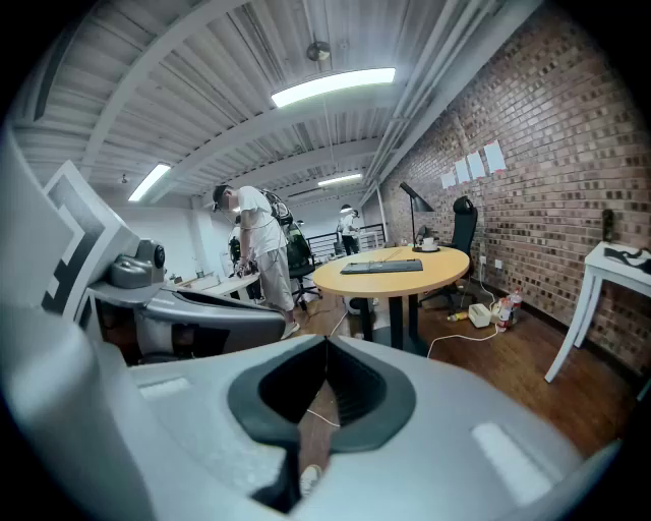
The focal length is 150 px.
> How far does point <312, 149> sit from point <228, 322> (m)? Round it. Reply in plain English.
distance from point <228, 322> to point <312, 149> is roughly 4.1 metres
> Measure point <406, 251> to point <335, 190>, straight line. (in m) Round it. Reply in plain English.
As the crow flies, point <406, 251> to point <335, 190> is 4.6 metres.
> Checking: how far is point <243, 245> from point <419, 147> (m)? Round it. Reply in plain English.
Point <419, 147> lies at a distance from point <243, 245> of about 3.3 metres.
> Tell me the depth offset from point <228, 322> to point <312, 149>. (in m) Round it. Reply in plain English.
Taking point <228, 322> as the reference, point <312, 149> is farther away by 3.1 metres.
